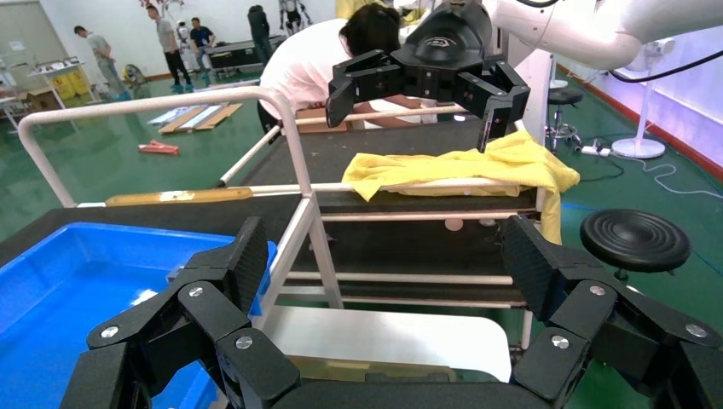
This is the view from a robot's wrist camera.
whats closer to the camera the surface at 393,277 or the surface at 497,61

the surface at 497,61

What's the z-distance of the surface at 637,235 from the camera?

roughly 138.1 cm

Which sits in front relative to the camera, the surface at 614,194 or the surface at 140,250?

the surface at 140,250

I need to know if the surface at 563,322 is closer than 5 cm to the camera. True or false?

false

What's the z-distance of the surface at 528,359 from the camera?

roughly 7.9 cm

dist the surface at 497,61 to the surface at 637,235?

roughly 143.7 cm

